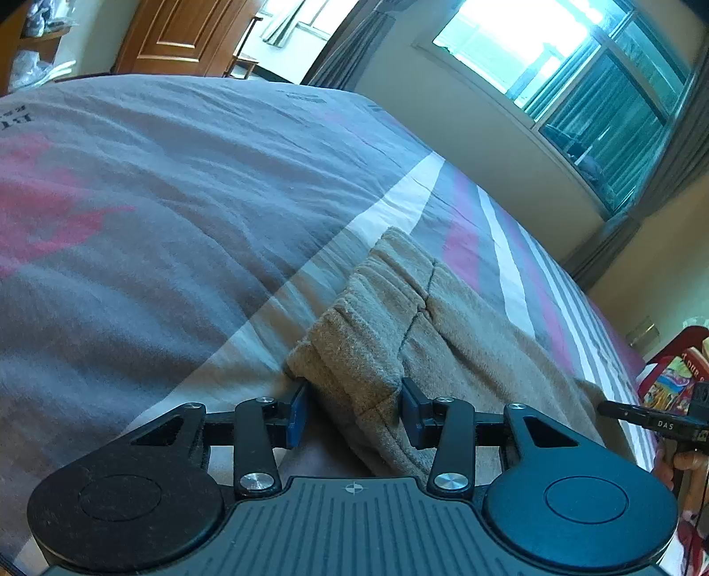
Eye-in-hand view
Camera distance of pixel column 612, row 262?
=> approx. 1.60m
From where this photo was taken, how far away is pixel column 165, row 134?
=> approx. 0.20m
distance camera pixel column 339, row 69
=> approx. 1.37m
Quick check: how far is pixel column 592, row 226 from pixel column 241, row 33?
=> approx. 2.54m
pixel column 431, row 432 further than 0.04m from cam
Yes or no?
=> yes
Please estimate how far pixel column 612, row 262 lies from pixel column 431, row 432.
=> approx. 2.20m
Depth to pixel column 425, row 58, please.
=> approx. 1.34m
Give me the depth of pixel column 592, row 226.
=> approx. 1.62m
